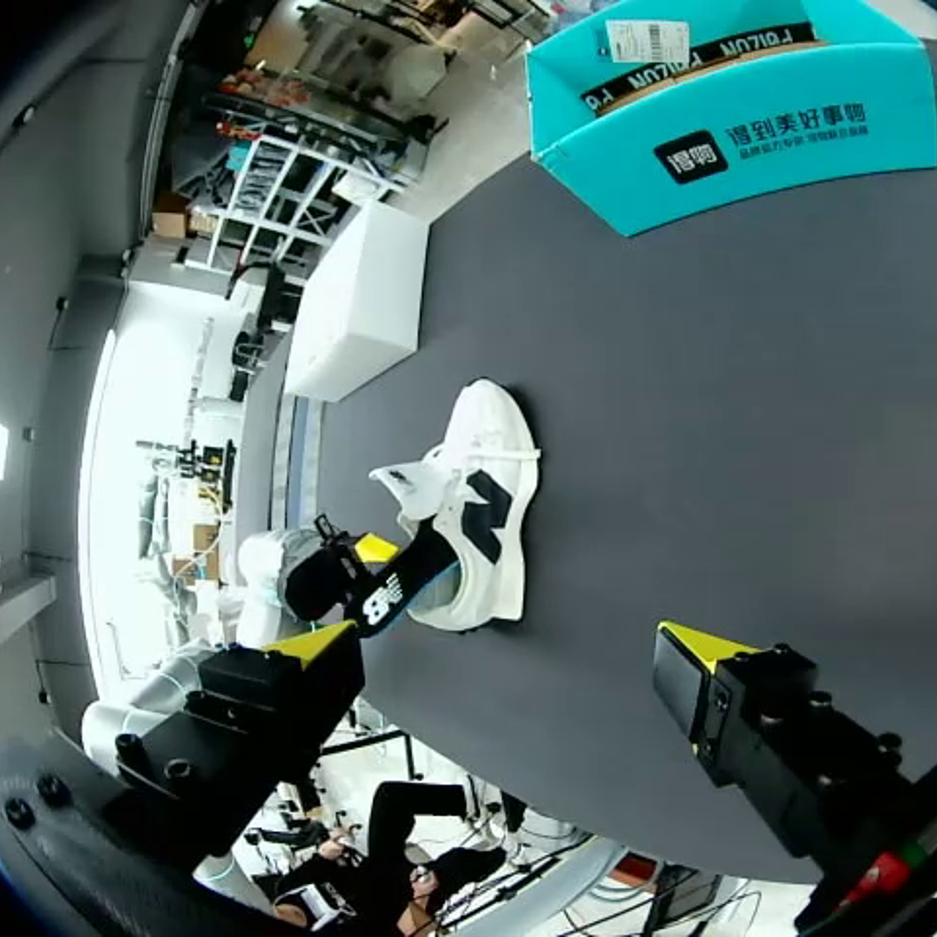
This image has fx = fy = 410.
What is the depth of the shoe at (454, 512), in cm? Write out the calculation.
Physical size ≈ 15.1 cm
Edges: (402, 527), (536, 489)
Size in pixels = sqrt((536 - 402)^2 + (527 - 489)^2) = 139 px
Distance = focal length * physical size / size in pixels = 410 * 15.1 / 139 = 44.5 cm
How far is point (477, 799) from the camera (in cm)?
151.0
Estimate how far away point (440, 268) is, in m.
0.664
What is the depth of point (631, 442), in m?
0.382
